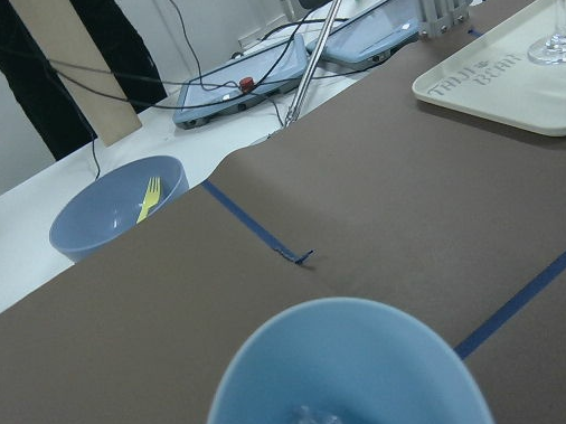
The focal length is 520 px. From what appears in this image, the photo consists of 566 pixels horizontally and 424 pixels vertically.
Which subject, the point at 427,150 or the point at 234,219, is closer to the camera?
the point at 427,150

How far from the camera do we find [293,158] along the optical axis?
597mm

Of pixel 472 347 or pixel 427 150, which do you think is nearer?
pixel 472 347

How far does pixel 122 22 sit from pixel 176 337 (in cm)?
125.2

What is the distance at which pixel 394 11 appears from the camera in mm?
1044

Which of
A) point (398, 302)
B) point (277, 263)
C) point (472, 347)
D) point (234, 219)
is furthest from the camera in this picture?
point (234, 219)

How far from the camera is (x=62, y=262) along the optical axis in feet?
2.723

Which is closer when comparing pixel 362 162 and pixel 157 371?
pixel 157 371

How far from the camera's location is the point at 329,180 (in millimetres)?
535

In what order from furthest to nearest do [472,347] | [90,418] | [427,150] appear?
[427,150] > [90,418] > [472,347]

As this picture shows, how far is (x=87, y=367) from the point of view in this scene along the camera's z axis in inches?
17.83

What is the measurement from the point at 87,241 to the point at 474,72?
1.798 feet

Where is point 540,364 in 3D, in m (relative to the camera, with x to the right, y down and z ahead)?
(0.152, 0.090, 0.302)

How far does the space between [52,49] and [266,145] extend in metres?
0.619

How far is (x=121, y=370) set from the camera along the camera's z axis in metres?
0.433

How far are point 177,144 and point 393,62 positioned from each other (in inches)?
18.88

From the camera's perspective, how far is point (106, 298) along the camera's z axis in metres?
0.522

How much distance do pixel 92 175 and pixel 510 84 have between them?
2.638 feet

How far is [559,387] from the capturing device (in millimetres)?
287

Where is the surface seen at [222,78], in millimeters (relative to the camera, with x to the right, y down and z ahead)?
(-129, -283, 1115)

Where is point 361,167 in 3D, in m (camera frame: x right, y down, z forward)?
(0.081, -0.046, 0.531)

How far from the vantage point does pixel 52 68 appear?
1.046 m

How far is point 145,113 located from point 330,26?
46.8 centimetres
